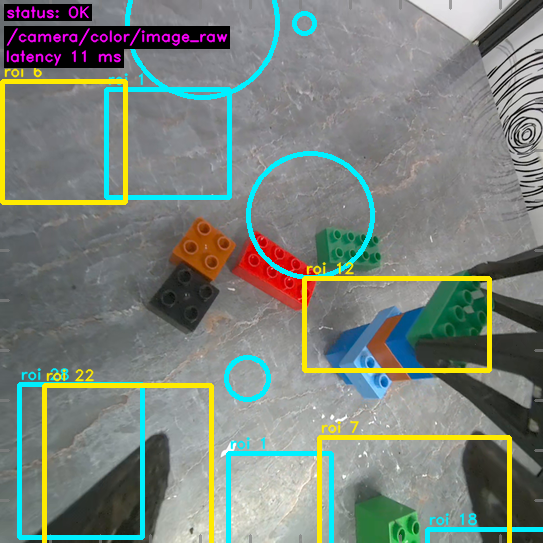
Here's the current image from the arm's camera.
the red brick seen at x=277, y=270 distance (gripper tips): 5.9in.
